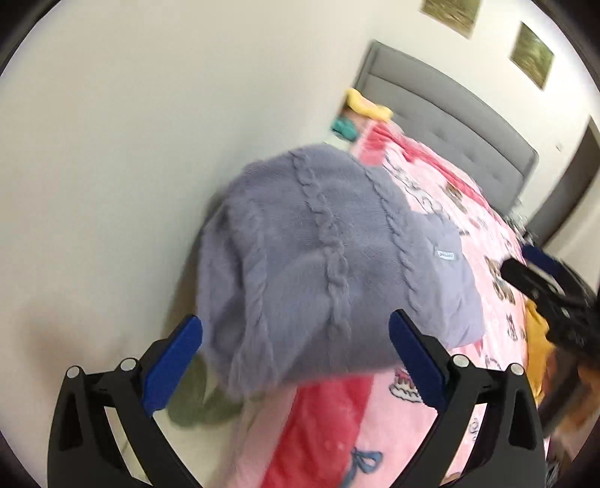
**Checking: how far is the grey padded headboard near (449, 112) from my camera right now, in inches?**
It's 38.8 inches away.

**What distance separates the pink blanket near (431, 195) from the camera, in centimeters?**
I'd estimate 80.6 centimeters.

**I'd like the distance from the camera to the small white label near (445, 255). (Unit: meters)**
The depth is 0.330 meters.

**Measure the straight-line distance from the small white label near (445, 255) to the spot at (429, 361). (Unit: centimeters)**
Around 32.8 centimeters, point to point.

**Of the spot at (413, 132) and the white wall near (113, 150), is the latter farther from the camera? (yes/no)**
no

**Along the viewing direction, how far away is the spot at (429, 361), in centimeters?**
Somewhere near 7.2 centimeters.

